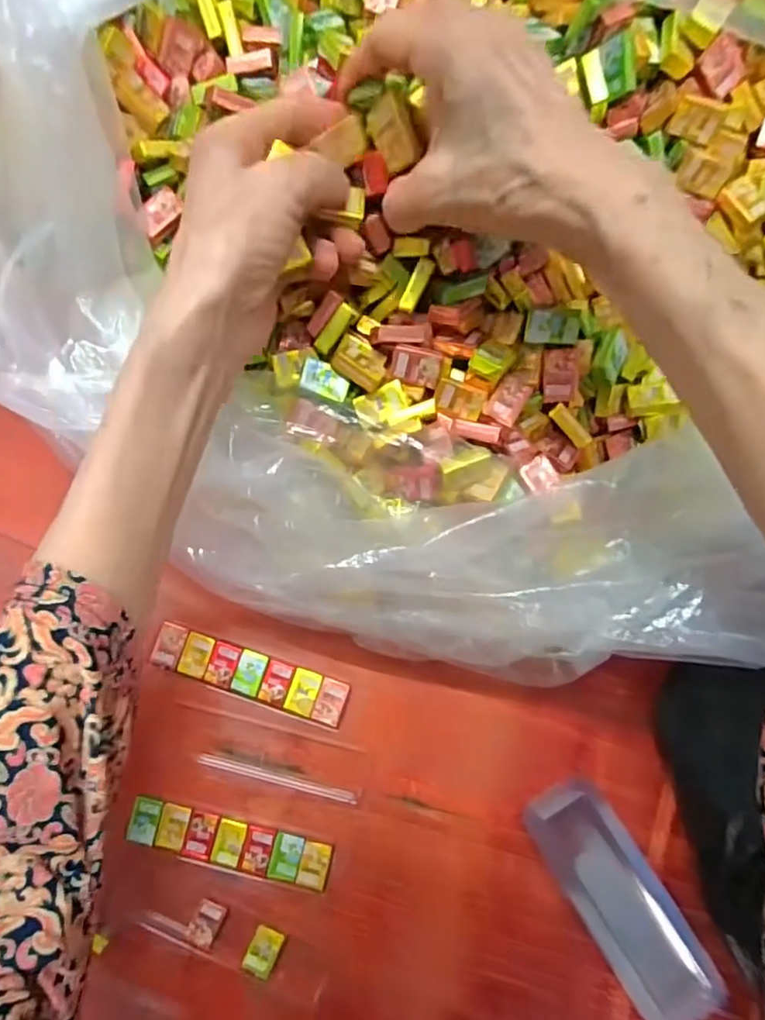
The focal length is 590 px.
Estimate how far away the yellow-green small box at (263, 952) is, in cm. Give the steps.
Endpoints: (274, 929), (251, 976)
Actual span ≈ 3.0 cm
Span in pixels = √((274 - 251)² + (976 - 929)²) = 52 px
Distance = focal length × actual span / span in pixels = 590 × 3.0 / 52 = 34.0 cm
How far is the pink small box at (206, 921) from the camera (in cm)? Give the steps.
Endpoints: (216, 902), (194, 947)
Actual span ≈ 2.8 cm
Span in pixels = √((216 - 194)² + (947 - 902)²) = 50 px
Distance = focal length × actual span / span in pixels = 590 × 2.8 / 50 = 33.0 cm
